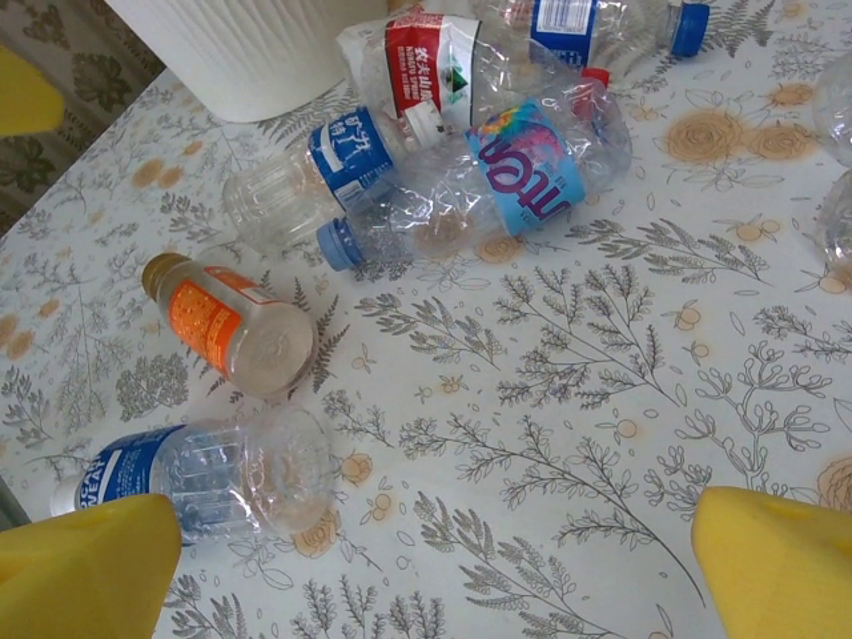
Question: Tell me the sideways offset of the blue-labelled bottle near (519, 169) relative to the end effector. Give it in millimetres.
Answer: Right by 51 millimeters

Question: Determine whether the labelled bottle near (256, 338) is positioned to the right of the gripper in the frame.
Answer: No

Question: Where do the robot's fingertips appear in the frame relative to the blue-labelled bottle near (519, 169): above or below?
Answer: Below

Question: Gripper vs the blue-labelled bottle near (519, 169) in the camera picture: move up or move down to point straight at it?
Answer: Up

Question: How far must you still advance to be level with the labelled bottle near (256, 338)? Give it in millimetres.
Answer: About 187 millimeters

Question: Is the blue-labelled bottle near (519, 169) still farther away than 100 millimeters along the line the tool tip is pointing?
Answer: Yes

